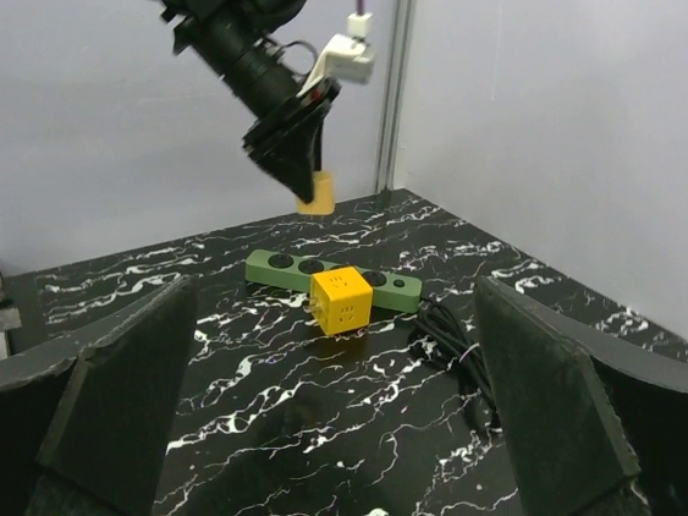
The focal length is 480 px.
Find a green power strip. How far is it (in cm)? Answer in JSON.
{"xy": [279, 270], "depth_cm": 66.3}
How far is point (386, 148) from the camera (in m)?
1.02
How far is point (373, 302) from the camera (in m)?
0.65
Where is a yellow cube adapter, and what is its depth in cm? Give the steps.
Position in the image: (341, 295)
Edge pixels: (333, 269), (346, 330)
Size in pixels = √((346 − 333)² + (330 − 269)²) = 62 px
Actual size ≈ 7.8 cm
Distance from the camera = focal length × actual size ÷ size in pixels = 480 × 7.8 ÷ 62 = 60.4 cm
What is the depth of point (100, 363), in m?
0.09
